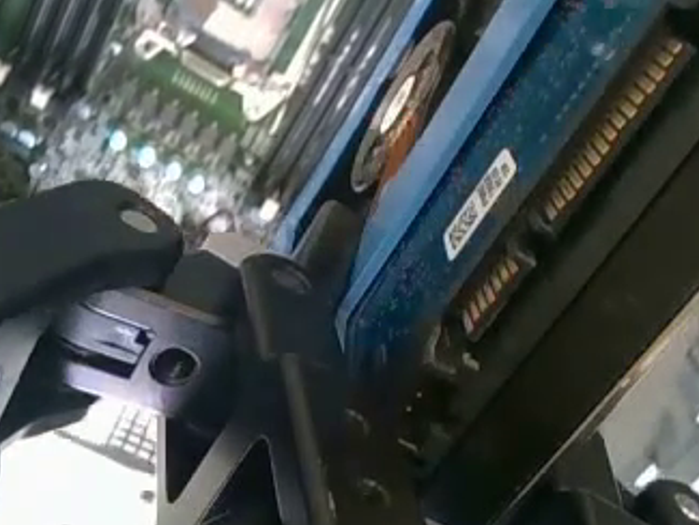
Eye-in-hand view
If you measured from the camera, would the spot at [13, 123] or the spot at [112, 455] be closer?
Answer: the spot at [112, 455]
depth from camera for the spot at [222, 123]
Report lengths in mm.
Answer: 410 mm
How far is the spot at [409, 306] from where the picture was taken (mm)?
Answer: 112 mm
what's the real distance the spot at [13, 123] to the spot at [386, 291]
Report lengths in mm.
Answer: 340 mm
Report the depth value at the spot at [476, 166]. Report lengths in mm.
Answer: 113 mm
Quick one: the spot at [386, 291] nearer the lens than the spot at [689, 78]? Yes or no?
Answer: no
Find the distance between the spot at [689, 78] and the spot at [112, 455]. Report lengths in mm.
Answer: 280 mm
